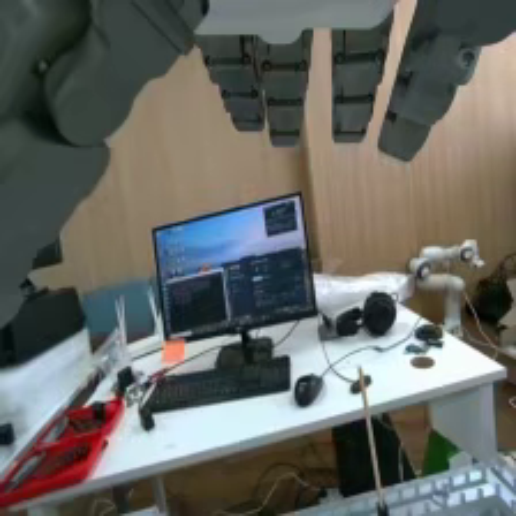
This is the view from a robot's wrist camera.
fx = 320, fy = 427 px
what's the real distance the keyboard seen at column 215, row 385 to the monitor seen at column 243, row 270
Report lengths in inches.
11.9
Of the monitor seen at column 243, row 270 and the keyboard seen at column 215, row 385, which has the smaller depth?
keyboard
